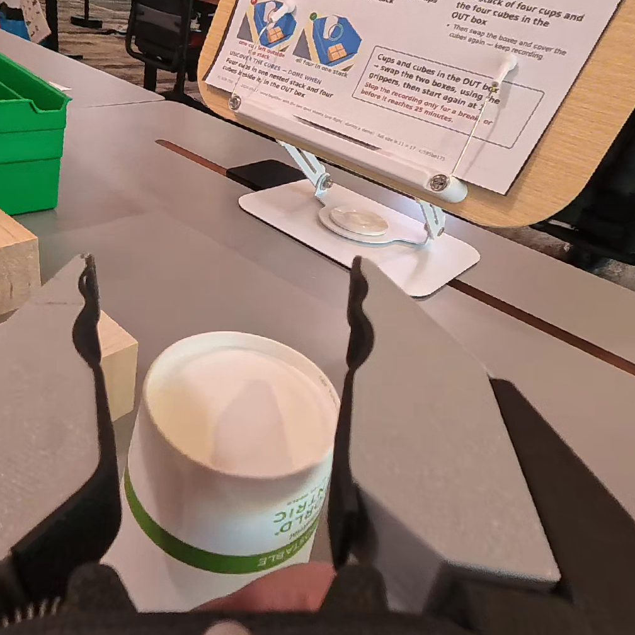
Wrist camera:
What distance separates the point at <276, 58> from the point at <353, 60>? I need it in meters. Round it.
About 0.07 m.

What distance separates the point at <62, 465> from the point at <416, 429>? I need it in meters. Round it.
About 0.05 m.

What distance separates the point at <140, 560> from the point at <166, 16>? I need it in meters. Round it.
About 3.13 m.

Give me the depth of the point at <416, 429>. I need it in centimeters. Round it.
About 8 cm.

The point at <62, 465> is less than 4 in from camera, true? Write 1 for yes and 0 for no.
1

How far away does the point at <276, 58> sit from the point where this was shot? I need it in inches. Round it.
About 17 in.

